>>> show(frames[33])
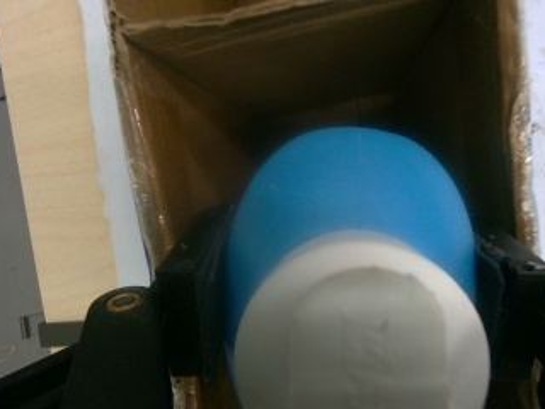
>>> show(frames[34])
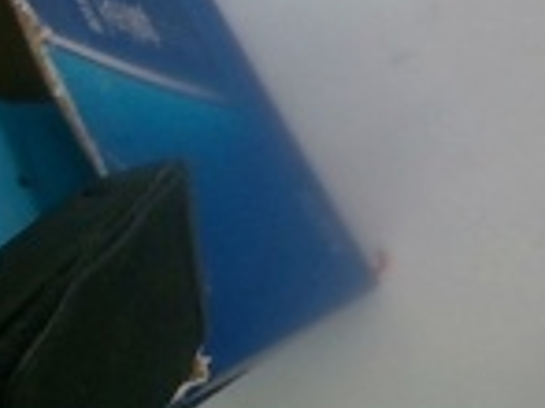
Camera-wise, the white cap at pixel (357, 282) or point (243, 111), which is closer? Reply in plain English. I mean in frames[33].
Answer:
Comparing how far the white cap at pixel (357, 282) and point (243, 111) are from the camera, the nearer is the white cap at pixel (357, 282).
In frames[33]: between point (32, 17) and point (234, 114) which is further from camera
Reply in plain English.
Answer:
Comparing how far point (32, 17) and point (234, 114) are from the camera, the farther is point (32, 17).
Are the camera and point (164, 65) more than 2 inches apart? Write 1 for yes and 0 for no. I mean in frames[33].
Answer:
1
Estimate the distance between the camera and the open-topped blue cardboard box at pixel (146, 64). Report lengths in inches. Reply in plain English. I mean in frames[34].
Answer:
The open-topped blue cardboard box at pixel (146, 64) appears at a camera distance of 11.5 inches.
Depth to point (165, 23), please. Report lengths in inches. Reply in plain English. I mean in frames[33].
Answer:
Point (165, 23) has a depth from the camera of 3.8 inches.
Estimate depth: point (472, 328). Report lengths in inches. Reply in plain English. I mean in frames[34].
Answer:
The distance from the camera to point (472, 328) is 14.2 inches.
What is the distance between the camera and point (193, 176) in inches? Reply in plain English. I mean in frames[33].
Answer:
Point (193, 176) has a depth from the camera of 4.7 inches.
